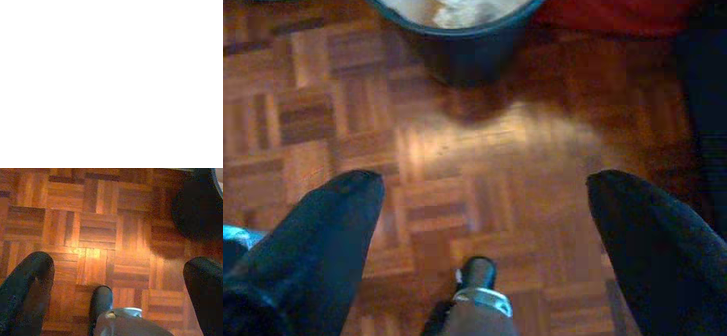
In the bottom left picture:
**Measure how far the parquet floor at (x=43, y=209) and point (x=159, y=234) are from each other. Tell me briefly.**
The distance is about 0.383 m.

**Which is closer to where the photo was taken from, point (x=120, y=168) or point (x=211, y=313)? Tell me briefly.**
Point (x=211, y=313) is closest.

**What is the distance between the camera and the parquet floor at (x=43, y=209)? Tell me briefly.**
The camera is 0.638 m from the parquet floor at (x=43, y=209).

